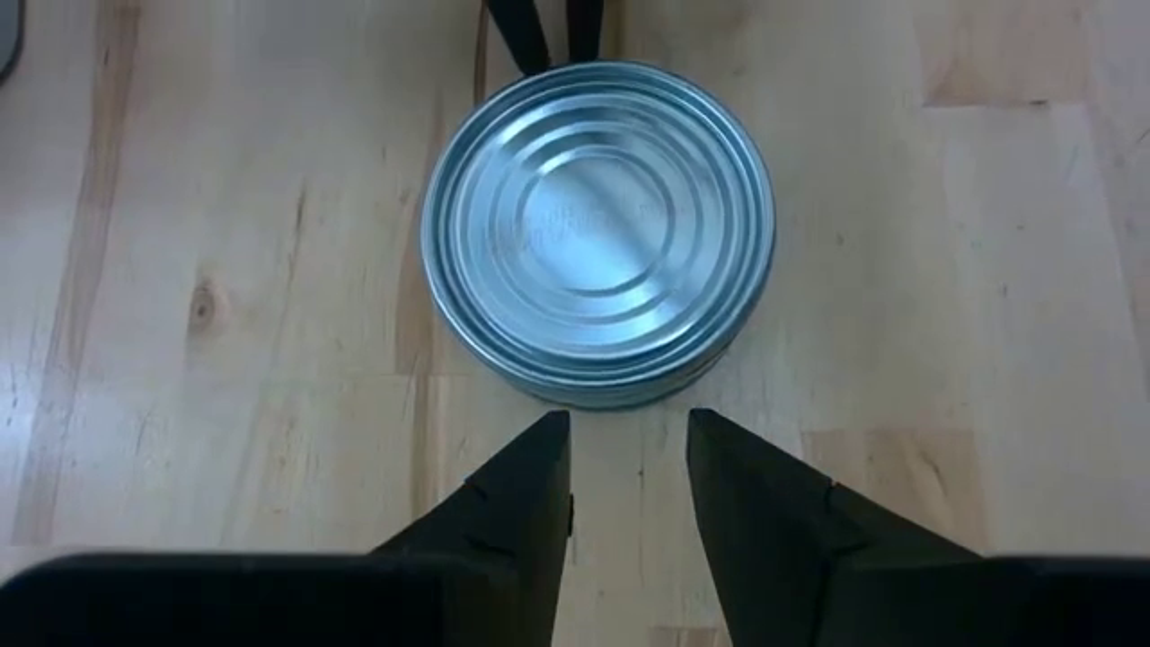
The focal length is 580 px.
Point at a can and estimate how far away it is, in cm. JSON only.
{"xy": [597, 230], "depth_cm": 13.3}
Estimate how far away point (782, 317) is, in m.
0.157
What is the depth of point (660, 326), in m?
0.125
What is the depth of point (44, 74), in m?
0.194
